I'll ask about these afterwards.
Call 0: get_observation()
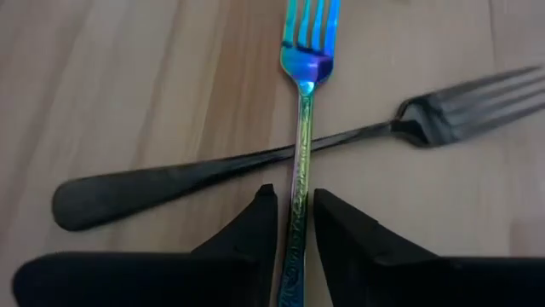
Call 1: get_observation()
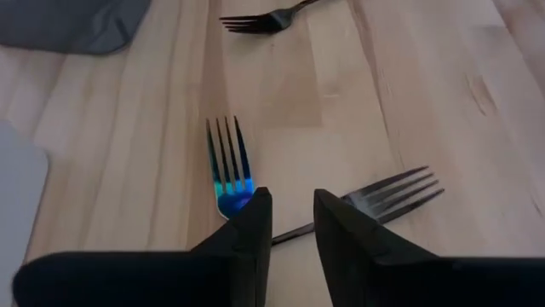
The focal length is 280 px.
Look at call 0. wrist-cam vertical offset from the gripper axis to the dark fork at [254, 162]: Up: 2 cm.
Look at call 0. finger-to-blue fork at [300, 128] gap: 3 cm.
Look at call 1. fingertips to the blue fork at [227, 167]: 9 cm.
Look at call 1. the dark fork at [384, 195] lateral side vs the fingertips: Right.
